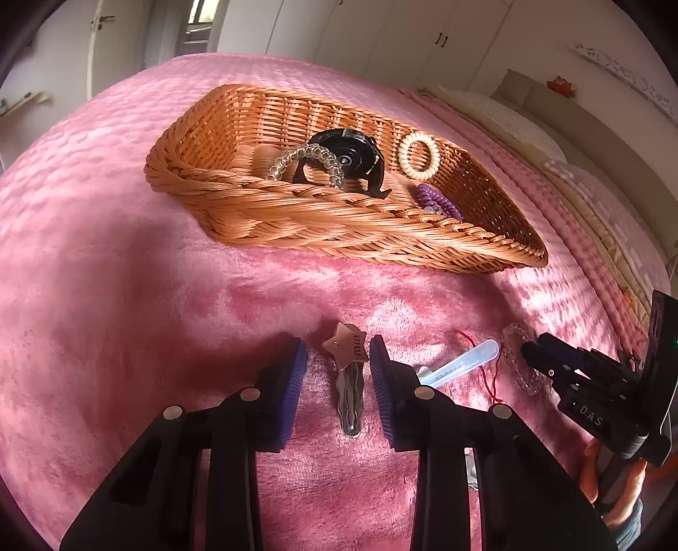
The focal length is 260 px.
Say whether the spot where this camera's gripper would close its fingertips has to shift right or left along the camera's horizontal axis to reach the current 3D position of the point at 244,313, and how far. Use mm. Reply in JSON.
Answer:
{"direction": "left", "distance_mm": 45}

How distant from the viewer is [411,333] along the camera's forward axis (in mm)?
148

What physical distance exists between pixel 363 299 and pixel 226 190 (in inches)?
3.83

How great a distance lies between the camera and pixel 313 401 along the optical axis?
0.106 m

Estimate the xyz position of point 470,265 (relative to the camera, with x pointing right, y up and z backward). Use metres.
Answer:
(0.101, 0.012, -0.183)

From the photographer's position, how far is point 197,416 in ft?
0.221

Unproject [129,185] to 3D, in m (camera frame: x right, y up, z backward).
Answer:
(-0.160, 0.073, -0.142)

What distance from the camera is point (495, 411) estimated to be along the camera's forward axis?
6.4cm

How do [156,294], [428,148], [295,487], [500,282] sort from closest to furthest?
[295,487] → [156,294] → [500,282] → [428,148]

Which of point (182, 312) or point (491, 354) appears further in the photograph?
point (491, 354)

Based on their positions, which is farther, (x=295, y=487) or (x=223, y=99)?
(x=223, y=99)

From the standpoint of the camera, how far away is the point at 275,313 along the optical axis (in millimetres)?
127

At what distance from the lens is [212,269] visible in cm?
12.9

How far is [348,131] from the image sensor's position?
15.9 centimetres

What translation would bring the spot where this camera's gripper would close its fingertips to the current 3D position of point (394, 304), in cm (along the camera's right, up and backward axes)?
(3.4, 2.0, -2.7)

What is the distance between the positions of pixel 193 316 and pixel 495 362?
0.190 metres

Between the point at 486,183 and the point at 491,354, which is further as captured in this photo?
the point at 486,183

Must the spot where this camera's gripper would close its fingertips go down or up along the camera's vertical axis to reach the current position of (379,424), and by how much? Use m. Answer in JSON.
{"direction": "down", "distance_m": 0.032}

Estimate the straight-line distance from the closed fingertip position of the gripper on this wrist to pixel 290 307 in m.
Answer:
0.033

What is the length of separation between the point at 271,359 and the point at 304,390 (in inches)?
0.79

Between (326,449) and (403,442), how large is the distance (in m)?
0.043

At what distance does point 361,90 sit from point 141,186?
765mm

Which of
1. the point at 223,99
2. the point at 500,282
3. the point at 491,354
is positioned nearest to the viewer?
the point at 491,354

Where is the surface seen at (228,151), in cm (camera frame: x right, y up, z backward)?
(-8.9, 10.5, -17.9)

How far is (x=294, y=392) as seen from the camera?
0.086m

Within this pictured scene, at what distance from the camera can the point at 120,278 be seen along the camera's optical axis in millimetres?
103

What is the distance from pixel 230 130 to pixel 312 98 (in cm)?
8.3
